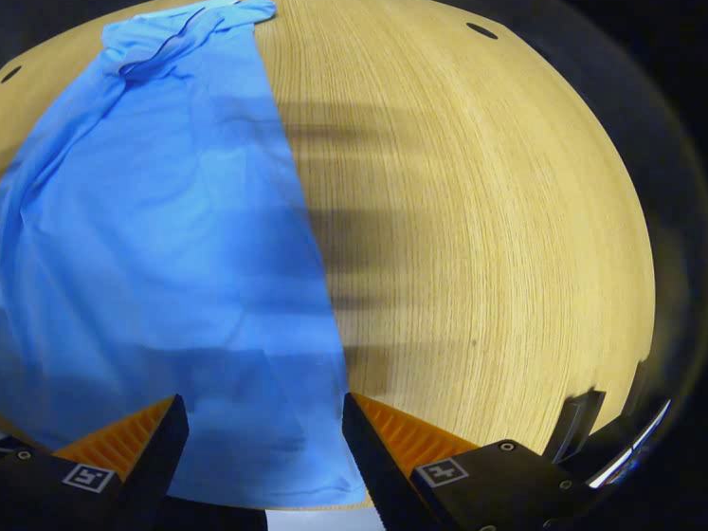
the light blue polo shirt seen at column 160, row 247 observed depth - 15.2 centimeters.
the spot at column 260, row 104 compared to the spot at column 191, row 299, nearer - The spot at column 191, row 299.
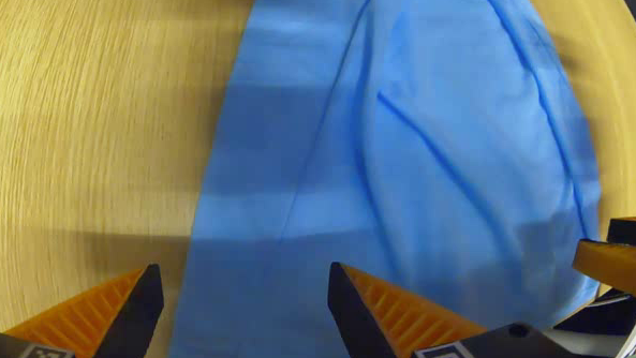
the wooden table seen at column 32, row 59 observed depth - 14.9 centimeters.
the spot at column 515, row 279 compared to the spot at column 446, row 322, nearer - The spot at column 446, row 322.
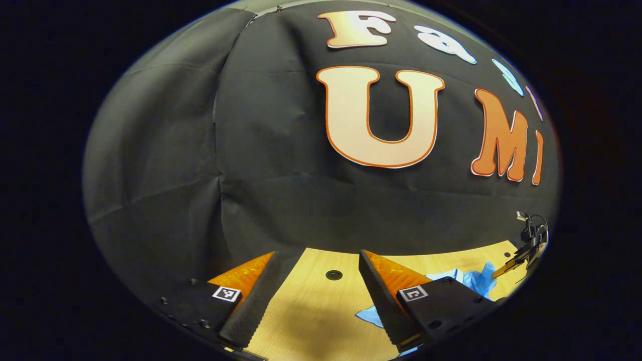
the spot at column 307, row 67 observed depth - 34.5 centimeters.
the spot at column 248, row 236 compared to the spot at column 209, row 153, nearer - The spot at column 209, row 153.
